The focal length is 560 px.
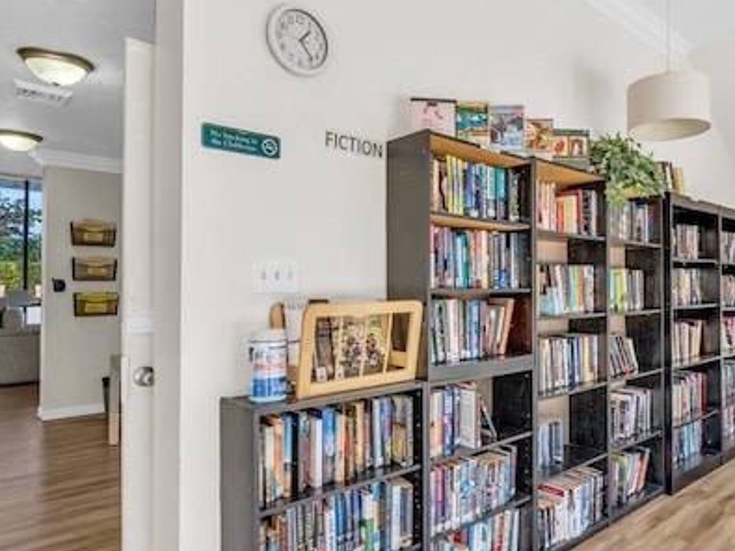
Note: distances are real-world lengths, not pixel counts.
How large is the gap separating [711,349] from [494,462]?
2255mm

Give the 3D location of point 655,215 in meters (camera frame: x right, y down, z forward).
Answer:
(1.72, -0.36, 3.13)

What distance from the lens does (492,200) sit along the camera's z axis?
2322mm

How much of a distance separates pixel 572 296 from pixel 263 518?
5.71 ft

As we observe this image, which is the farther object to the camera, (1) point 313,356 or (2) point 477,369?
(2) point 477,369

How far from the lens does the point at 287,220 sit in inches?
79.6

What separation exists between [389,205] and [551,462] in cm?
149

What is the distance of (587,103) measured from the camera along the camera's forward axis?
3.22m

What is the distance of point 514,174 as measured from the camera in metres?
2.42

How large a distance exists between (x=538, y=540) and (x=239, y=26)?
7.73 feet

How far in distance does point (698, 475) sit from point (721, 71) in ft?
10.4

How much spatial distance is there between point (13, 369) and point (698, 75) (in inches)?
312

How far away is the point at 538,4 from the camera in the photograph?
293 cm

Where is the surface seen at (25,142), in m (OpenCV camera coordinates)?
(-3.00, -1.18, 5.51)

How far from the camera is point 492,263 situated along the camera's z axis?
2339mm

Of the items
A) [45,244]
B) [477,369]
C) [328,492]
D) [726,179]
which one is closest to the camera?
[328,492]

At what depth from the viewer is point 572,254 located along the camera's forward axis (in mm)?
2911

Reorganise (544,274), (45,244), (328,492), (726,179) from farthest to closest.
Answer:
(45,244) > (726,179) > (544,274) > (328,492)

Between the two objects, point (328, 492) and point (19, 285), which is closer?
point (328, 492)

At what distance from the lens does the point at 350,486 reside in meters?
1.82

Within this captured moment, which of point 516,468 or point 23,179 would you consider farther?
point 23,179

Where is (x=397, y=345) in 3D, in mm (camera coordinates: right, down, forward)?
(121, 263, 2101)

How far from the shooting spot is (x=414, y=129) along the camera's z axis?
7.42ft
